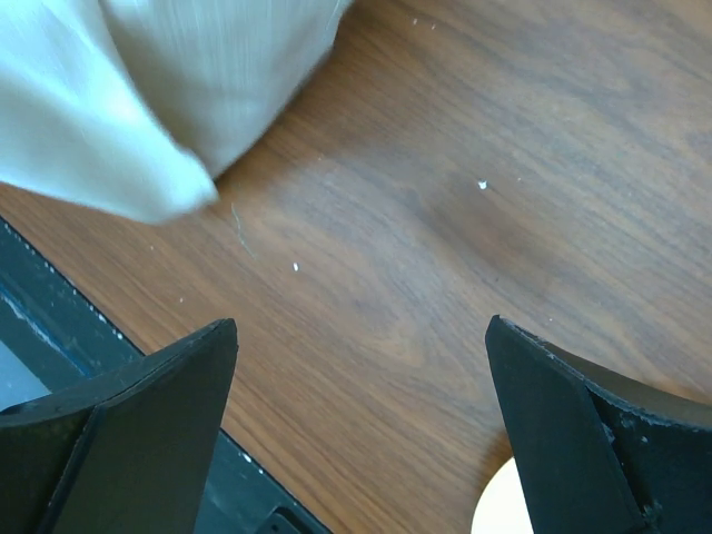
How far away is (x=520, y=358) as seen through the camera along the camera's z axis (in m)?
0.120

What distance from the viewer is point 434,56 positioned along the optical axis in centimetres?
25.9

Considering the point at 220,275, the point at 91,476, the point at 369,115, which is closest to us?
the point at 91,476

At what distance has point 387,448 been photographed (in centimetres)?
32.3

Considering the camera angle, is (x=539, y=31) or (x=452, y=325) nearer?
(x=539, y=31)

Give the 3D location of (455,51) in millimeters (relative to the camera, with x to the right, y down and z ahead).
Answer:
(53, -130, 255)

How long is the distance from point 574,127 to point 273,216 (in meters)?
0.201

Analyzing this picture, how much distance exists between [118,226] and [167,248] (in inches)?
2.05

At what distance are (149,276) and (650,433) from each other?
37.3 cm

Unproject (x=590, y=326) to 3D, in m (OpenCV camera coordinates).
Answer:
(0.135, 0.032, 0.261)

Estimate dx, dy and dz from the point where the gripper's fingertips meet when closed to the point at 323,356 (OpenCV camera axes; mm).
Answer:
(-30, 43, 175)

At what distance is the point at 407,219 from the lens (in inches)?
11.17

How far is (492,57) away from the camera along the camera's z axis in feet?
0.818

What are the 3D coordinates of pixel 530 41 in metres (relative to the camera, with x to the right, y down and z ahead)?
(0.092, -0.130, 0.242)

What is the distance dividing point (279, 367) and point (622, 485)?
0.955 ft

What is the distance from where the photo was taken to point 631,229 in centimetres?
24.4

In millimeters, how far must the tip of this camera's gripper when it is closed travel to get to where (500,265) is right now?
150

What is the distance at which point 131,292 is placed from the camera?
0.373 metres

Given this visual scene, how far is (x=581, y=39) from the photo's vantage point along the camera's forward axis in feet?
0.766

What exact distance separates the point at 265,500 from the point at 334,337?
0.165 meters

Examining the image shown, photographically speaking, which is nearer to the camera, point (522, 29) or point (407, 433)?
point (522, 29)

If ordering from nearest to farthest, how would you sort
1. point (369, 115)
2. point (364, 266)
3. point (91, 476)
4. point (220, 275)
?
1. point (91, 476)
2. point (369, 115)
3. point (364, 266)
4. point (220, 275)

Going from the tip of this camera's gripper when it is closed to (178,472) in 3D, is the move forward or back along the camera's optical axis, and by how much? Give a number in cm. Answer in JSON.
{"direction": "back", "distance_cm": 4.6}

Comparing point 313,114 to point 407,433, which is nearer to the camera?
point 313,114

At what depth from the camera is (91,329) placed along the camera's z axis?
0.394 meters

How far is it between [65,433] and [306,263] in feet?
0.822

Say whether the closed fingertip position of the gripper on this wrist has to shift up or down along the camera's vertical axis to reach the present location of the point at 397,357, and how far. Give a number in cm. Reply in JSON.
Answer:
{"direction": "down", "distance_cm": 4.0}
